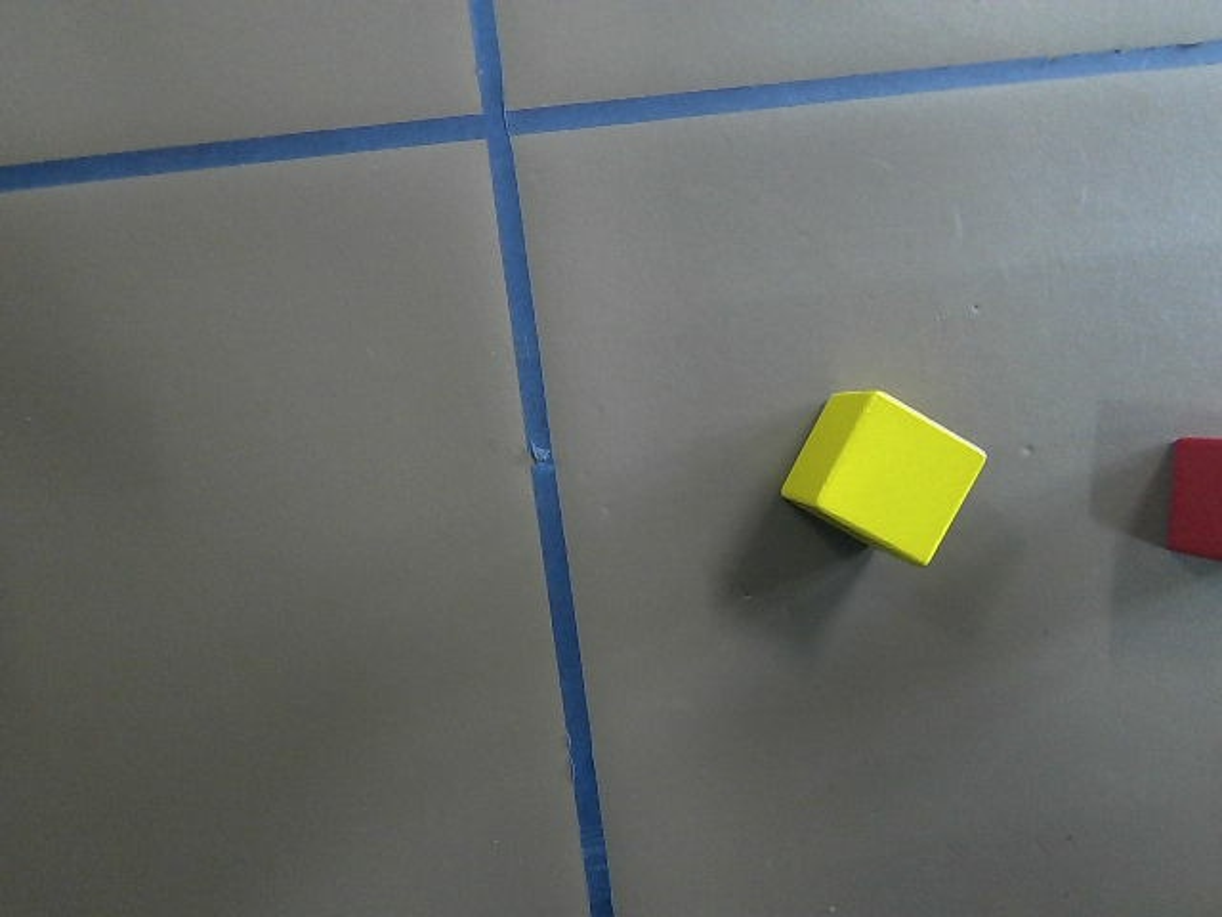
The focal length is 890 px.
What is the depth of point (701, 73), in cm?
36.0
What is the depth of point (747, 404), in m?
0.367
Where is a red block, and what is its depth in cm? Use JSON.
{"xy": [1194, 533], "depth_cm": 36.9}
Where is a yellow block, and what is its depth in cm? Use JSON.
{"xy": [884, 472], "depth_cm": 32.2}
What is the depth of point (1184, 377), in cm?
38.1
